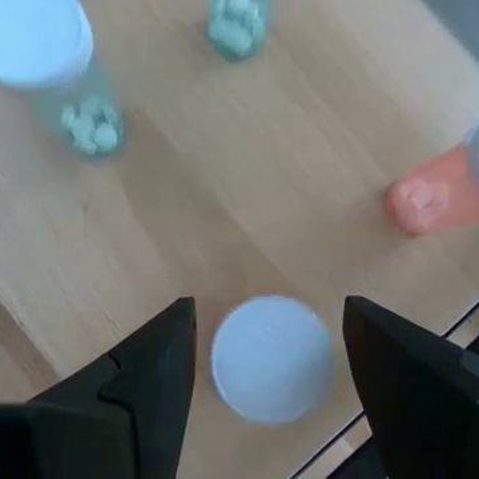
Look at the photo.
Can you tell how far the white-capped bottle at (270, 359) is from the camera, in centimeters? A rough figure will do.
9
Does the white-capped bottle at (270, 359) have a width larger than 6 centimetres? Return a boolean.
False
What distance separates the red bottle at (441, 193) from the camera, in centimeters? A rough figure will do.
13
